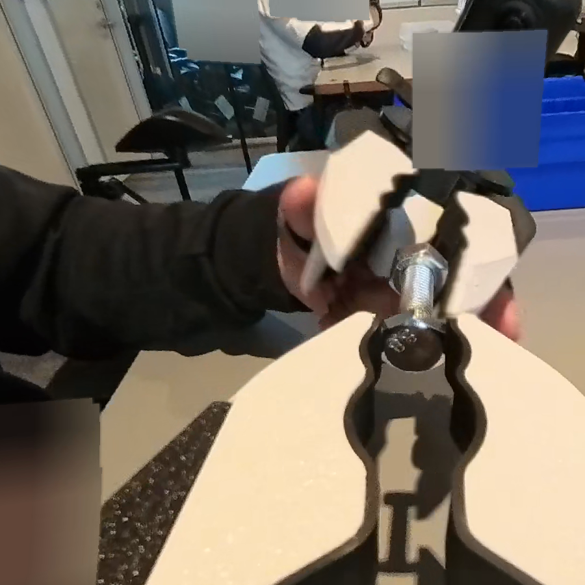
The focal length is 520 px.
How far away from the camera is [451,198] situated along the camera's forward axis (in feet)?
0.71

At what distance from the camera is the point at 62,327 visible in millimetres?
427

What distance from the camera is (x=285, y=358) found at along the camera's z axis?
106 mm

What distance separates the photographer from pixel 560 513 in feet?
0.21

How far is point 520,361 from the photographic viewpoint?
9.7 centimetres

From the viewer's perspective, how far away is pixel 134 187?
387.3 centimetres

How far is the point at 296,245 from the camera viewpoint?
27.5 cm

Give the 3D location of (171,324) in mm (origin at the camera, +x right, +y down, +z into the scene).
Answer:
(-80, 27, 407)

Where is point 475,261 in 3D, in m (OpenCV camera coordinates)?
(0.063, -0.010, 0.171)

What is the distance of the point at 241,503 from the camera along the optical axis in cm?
7.4

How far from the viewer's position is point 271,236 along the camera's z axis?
354 mm
